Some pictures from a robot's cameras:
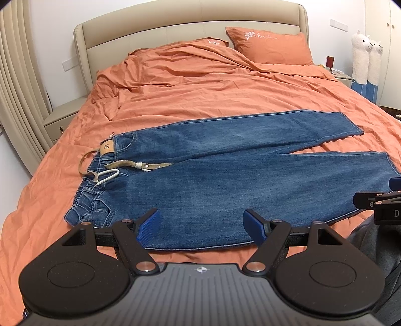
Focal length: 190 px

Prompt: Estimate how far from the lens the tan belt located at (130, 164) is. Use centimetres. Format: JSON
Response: {"answer_cm": 46.1}

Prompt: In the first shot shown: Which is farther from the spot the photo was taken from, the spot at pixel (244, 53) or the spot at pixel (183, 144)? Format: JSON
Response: {"answer": "spot at pixel (244, 53)"}

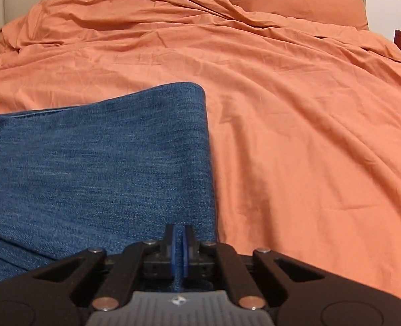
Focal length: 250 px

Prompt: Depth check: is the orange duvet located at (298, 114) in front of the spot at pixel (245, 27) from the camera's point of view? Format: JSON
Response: {"answer": true}

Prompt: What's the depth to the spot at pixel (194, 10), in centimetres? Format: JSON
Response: {"answer_cm": 63.5}

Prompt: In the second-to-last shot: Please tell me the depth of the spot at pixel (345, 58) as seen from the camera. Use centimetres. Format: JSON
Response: {"answer_cm": 133.7}

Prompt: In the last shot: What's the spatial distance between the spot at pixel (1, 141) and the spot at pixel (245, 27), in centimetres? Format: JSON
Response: {"answer_cm": 59.4}

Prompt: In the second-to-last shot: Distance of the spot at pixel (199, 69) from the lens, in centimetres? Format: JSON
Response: {"answer_cm": 94.4}

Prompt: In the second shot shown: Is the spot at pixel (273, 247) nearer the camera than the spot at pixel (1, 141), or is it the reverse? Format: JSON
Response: {"answer": "spot at pixel (273, 247)"}

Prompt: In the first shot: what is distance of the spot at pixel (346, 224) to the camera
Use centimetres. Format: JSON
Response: {"answer_cm": 30.0}

